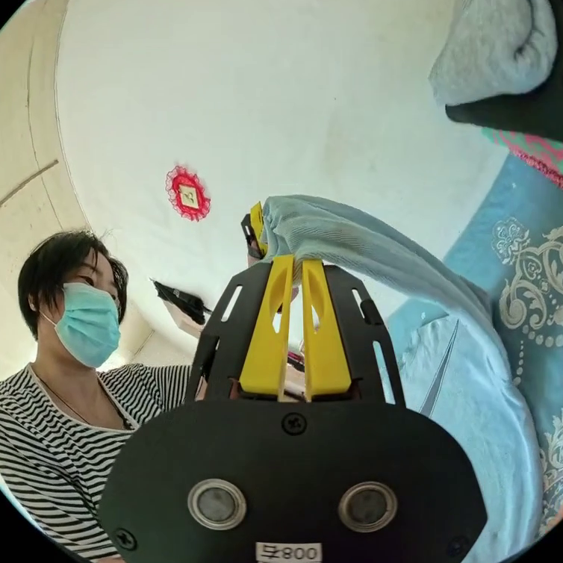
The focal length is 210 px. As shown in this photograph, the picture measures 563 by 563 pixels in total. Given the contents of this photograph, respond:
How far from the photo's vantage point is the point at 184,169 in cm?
87.7

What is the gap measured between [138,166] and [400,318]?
163.9 cm

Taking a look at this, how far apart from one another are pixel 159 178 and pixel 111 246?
4.635 ft

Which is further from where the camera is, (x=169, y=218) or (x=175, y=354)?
(x=175, y=354)

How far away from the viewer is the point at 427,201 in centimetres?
58.9

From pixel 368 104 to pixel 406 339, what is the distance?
89.0 centimetres

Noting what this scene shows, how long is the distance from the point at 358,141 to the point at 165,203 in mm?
1087

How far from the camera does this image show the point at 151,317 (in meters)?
2.969

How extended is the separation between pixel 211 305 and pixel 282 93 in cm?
159.9

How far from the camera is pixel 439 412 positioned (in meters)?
0.426

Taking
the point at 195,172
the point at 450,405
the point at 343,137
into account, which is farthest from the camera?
the point at 195,172

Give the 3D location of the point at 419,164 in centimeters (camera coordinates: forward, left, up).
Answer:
(52.0, -44.8, 37.4)

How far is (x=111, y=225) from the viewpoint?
151.0 cm

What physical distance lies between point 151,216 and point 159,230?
0.380 feet

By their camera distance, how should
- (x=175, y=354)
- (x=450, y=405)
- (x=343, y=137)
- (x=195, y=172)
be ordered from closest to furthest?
(x=450, y=405)
(x=343, y=137)
(x=195, y=172)
(x=175, y=354)

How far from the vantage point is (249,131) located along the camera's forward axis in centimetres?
65.7

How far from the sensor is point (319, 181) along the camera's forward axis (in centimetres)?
70.8

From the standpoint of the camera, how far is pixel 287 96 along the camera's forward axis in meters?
0.522

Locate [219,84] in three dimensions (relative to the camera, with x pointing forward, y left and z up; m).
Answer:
(0.543, 0.251, 0.719)

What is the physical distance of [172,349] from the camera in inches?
136.05

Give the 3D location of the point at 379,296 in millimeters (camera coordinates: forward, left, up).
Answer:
(966, -483, -79)

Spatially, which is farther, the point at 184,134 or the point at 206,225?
the point at 206,225

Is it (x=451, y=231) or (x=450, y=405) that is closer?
(x=450, y=405)
